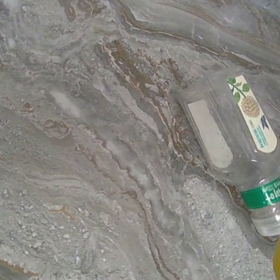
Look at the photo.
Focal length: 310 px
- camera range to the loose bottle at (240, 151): 29 centimeters.
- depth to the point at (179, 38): 37 centimeters.
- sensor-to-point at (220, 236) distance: 31 centimeters.
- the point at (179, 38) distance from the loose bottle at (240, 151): 16 centimeters.
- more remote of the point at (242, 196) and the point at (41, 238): The point at (242, 196).
